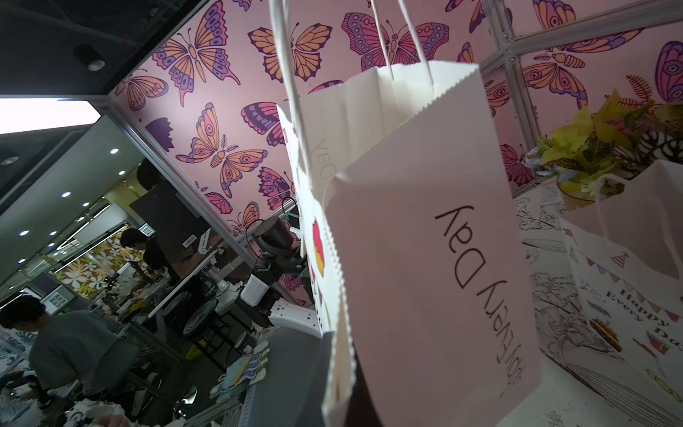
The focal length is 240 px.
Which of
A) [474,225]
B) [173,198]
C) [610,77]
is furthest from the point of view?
[173,198]

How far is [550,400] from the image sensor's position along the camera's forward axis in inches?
16.23

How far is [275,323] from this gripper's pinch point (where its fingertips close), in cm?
63.6

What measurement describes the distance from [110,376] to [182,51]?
256.0cm

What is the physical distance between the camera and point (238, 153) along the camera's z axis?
0.772m

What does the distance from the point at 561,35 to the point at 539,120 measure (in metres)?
0.270

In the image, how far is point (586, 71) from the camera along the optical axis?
0.533 metres

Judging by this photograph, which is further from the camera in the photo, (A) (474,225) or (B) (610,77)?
(B) (610,77)

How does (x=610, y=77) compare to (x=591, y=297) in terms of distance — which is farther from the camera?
(x=610, y=77)

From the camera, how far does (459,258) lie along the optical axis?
12.3 centimetres

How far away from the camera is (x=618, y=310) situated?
1.114 feet

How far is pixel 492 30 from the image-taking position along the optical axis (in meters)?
0.661

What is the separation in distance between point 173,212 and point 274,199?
392 mm

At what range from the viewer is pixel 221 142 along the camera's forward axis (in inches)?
29.82

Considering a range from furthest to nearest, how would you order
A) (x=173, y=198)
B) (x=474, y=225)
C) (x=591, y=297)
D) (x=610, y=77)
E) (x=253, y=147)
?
(x=173, y=198) > (x=253, y=147) > (x=610, y=77) > (x=591, y=297) > (x=474, y=225)

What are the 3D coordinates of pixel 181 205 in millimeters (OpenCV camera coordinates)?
(-580, -13, 902)

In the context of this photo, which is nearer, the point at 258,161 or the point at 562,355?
the point at 562,355

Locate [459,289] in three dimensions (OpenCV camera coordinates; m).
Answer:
(0.066, 0.039, 0.127)

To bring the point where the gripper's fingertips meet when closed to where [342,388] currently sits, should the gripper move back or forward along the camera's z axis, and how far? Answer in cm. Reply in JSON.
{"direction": "back", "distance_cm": 2.7}

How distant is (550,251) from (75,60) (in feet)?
11.848

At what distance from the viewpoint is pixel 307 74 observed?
701mm

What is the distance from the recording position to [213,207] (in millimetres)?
836

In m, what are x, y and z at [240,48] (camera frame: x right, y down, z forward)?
(-0.265, -0.419, 0.671)

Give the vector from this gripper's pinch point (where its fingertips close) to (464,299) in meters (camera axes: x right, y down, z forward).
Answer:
(0.069, -0.006, 0.034)

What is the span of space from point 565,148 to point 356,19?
0.574 metres

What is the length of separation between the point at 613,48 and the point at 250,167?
898 millimetres

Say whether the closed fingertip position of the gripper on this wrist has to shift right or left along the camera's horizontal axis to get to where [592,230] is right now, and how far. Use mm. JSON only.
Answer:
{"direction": "right", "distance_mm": 339}
